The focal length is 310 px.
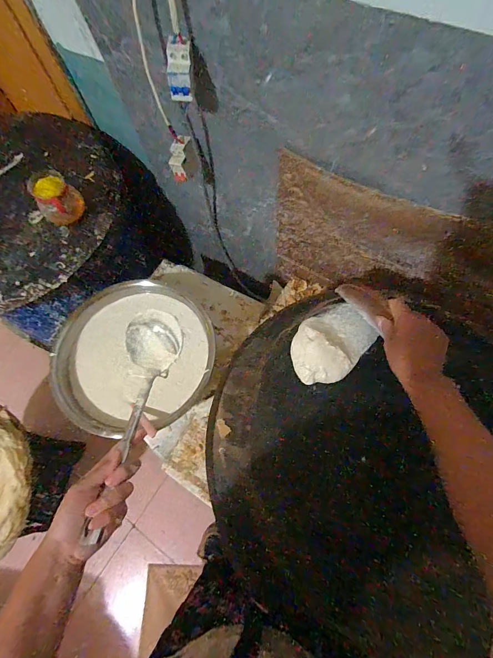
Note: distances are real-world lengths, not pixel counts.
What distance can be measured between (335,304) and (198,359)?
1.211 feet

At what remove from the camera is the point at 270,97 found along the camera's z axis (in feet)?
1.719

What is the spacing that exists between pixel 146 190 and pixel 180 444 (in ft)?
2.383

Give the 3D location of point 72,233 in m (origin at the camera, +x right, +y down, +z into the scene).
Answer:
(-0.427, -0.233, 0.768)

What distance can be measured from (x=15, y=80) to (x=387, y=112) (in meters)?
0.920

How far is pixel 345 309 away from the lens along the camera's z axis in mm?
581

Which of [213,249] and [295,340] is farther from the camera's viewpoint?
[213,249]

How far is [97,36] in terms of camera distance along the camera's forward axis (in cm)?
65.1

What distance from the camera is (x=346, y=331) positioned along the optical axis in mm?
556

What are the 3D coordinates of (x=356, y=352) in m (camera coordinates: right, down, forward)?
(0.188, 0.039, 0.535)

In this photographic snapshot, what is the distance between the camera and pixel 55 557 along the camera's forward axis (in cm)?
35.3

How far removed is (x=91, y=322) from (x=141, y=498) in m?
0.780

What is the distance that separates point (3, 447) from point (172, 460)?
1.645ft

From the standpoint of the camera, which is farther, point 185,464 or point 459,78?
point 185,464

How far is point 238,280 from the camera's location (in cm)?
111.0

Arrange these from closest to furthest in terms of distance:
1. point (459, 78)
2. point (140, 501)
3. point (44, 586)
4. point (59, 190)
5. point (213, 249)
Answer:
1. point (44, 586)
2. point (459, 78)
3. point (59, 190)
4. point (213, 249)
5. point (140, 501)

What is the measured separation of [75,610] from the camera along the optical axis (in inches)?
40.89

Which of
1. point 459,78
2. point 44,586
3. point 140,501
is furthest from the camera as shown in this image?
point 140,501

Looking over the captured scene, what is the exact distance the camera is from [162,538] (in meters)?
1.209

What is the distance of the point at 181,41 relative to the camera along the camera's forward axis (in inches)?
19.23

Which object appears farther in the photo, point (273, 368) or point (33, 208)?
point (33, 208)

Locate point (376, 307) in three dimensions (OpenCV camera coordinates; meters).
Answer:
(0.237, -0.040, 0.574)

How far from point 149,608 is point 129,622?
7.4 centimetres
